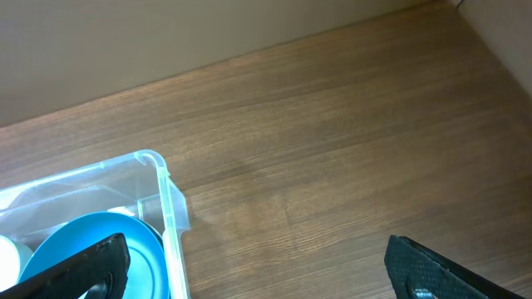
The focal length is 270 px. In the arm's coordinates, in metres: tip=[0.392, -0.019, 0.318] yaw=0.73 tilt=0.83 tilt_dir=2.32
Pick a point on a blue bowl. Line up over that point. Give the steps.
Blue bowl: at (89, 228)
Where the gripper would land: (268, 258)
Error right in the image ≈ -0.247 m
Error up in the image ≈ 0.033 m
Image right, in the arm's axes = (cos(yaw), sin(yaw)) = (cos(0.73), sin(0.73)) = (0.745, 0.667)
Image up, in the arm's axes = (-sin(yaw), cos(yaw)) = (-0.667, 0.745)
Move = error right × image right + error up × image up = -0.247 × (0.745, 0.667) + 0.033 × (-0.667, 0.745) = (-0.206, -0.140) m
New position = tip + move = (0.392, -0.019) + (-0.206, -0.140) = (0.186, -0.159) m
Distance to move = √((-0.206)² + (-0.140)²) = 0.249 m
Already lined up (within 0.02 m)? 0.249 ≥ 0.02, so no
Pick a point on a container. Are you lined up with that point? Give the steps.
Container: at (125, 185)
Where the gripper would land: (268, 258)
Error right in the image ≈ -0.198 m
Error up in the image ≈ 0.089 m
Image right, in the arm's axes = (cos(yaw), sin(yaw)) = (cos(0.73), sin(0.73)) = (0.745, 0.667)
Image up, in the arm's axes = (-sin(yaw), cos(yaw)) = (-0.667, 0.745)
Move = error right × image right + error up × image up = -0.198 × (0.745, 0.667) + 0.089 × (-0.667, 0.745) = (-0.207, -0.066) m
New position = tip + move = (0.392, -0.019) + (-0.207, -0.066) = (0.185, -0.085) m
Distance to move = √((-0.207)² + (-0.066)²) = 0.217 m
Lined up (within 0.02 m)? 0.217 ≥ 0.02, so no
